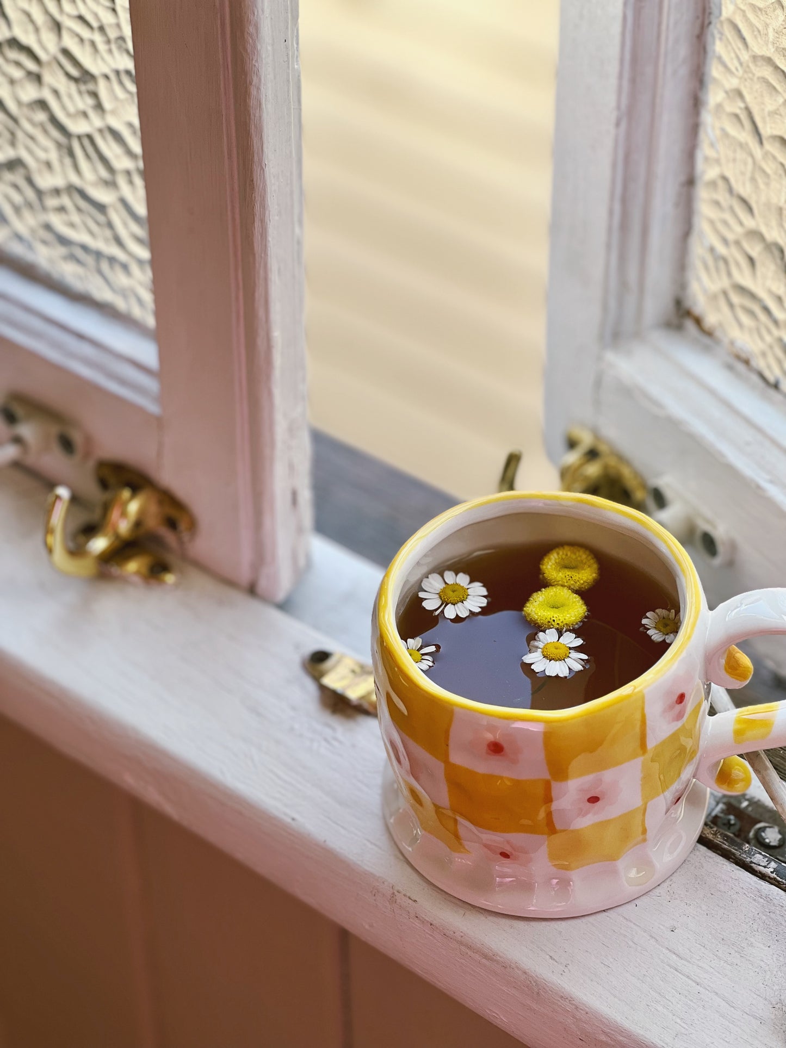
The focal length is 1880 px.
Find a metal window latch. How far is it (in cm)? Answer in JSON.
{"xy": [117, 528], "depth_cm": 67.0}
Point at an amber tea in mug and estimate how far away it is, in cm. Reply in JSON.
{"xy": [563, 634], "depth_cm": 52.8}
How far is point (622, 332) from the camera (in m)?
0.685
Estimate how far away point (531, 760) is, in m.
0.498
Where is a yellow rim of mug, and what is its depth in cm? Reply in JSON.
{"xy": [541, 715], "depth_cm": 49.4}
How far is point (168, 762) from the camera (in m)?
0.615
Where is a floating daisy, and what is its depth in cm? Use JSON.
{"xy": [453, 594], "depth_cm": 54.1}
